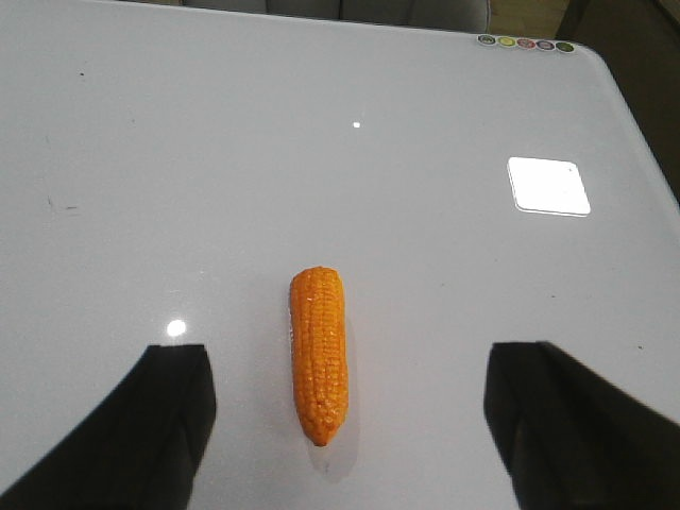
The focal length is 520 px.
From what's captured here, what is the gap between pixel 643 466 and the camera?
0.074 meters

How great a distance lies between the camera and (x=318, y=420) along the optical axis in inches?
13.85

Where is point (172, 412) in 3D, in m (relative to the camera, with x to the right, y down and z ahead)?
(-0.028, 0.029, 0.091)

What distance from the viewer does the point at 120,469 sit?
0.257 ft

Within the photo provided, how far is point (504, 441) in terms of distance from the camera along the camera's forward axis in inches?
3.93

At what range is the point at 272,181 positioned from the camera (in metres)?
0.537

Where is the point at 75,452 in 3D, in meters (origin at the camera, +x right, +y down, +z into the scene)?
(-0.040, 0.033, 0.082)

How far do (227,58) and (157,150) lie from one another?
0.191 m

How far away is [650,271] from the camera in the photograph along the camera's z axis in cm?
49.9

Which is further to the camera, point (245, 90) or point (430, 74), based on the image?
point (430, 74)

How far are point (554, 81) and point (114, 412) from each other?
0.735 metres

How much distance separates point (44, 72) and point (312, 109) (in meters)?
0.321

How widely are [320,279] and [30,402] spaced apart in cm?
22.3

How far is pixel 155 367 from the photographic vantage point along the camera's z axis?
105mm

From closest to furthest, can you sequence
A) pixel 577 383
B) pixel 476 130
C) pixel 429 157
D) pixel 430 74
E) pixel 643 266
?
pixel 577 383
pixel 643 266
pixel 429 157
pixel 476 130
pixel 430 74

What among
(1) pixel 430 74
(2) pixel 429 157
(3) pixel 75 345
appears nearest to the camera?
(3) pixel 75 345

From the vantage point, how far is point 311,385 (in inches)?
14.18

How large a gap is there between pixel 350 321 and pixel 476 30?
0.581 m

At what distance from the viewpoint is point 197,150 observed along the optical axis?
21.98 inches

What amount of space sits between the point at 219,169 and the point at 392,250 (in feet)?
0.655

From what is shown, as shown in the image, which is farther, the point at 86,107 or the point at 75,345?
the point at 86,107

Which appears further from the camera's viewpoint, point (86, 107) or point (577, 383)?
point (86, 107)

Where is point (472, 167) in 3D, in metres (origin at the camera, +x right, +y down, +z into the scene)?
(0.149, -0.083, 0.576)
